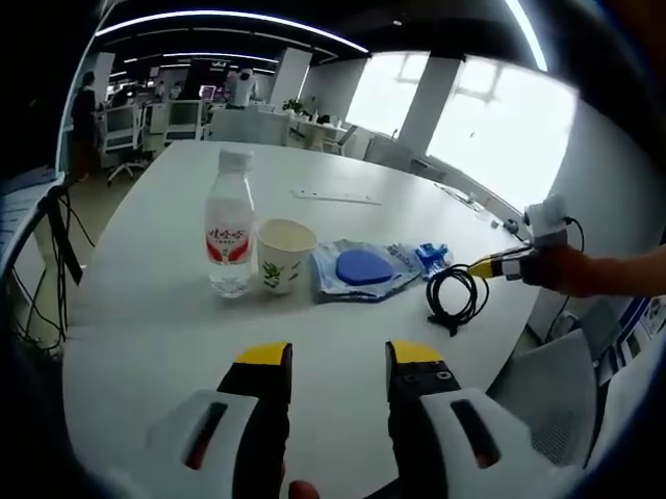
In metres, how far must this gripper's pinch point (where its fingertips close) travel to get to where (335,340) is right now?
0.138

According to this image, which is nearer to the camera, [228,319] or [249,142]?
[228,319]

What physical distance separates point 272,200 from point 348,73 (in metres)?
5.473

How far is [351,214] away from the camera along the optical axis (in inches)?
21.74

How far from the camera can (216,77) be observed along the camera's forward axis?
2.035 metres

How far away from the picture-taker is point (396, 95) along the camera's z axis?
3158mm

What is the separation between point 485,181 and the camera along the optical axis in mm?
2234

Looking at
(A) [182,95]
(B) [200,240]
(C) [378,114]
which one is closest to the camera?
(B) [200,240]

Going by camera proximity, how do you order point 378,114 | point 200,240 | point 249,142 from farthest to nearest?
point 378,114 > point 249,142 > point 200,240

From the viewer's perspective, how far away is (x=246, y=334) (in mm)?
215

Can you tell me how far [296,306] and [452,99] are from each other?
3.484 metres

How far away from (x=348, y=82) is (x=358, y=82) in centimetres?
42.2

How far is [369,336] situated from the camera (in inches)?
10.53

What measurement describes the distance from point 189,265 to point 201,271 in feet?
0.075

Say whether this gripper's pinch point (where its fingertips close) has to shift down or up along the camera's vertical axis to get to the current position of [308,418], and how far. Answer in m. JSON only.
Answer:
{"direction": "down", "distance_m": 0.111}

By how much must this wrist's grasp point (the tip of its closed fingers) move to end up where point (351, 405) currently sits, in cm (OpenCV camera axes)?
(1.5, 11.1, 5.8)

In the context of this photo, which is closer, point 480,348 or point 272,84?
point 480,348

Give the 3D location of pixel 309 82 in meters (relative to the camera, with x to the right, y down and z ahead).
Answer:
(-0.922, -5.108, 5.341)

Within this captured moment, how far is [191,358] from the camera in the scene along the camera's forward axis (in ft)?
0.543

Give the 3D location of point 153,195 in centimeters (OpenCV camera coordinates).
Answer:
(-42.0, -11.7, 35.3)

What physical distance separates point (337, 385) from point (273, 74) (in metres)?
6.724

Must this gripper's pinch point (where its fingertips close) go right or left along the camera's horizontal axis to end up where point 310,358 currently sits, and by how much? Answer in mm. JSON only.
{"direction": "left", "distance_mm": 29}

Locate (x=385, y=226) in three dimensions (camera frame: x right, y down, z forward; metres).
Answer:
(0.120, -0.057, 0.563)

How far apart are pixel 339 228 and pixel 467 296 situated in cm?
32.3

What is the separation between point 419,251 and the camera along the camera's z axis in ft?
1.415

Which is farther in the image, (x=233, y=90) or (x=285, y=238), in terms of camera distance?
(x=233, y=90)

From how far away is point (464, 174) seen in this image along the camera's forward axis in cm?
241.1
